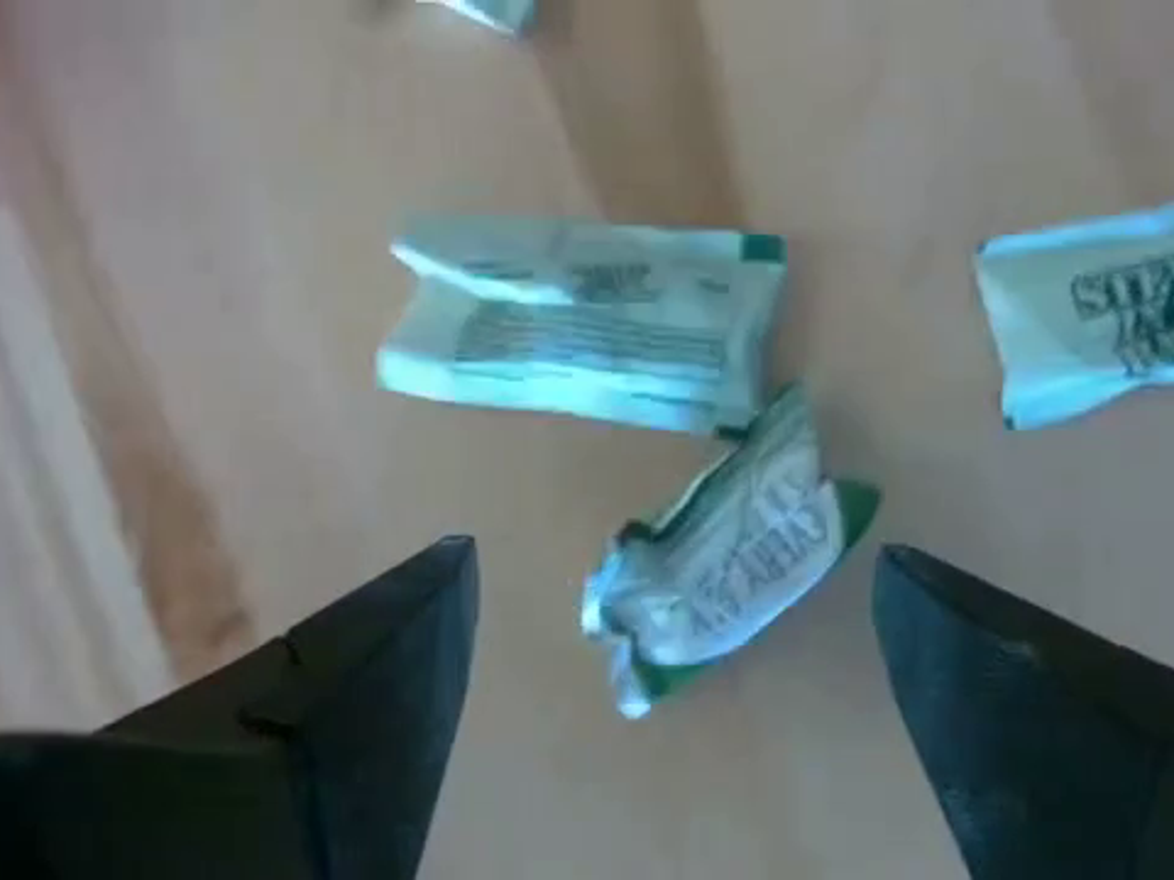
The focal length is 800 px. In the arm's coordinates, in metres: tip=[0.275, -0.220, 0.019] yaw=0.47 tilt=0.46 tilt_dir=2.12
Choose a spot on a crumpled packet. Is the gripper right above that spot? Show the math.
Crumpled packet: pixel (732, 551)
Where the gripper would land: (687, 580)
Gap right in the image ≈ 0.007 m
Gap up in the image ≈ 0.004 m
Image right, in the arm's axes = (cos(yaw), sin(yaw)) = (cos(0.47), sin(0.47)) = (0.892, 0.453)
Image up, in the arm's axes = (-sin(yaw), cos(yaw)) = (-0.453, 0.892)
Move = gap right × image right + gap up × image up = 0.007 × (0.892, 0.453) + 0.004 × (-0.453, 0.892) = (0.004, 0.007) m
New position = tip + move = (0.275, -0.220) + (0.004, 0.007) = (0.279, -0.213) m
Length of the move = √(0.004² + 0.007²) = 0.008 m
Lined up (within 0.02 m)? 0.008 < 0.02, so yes
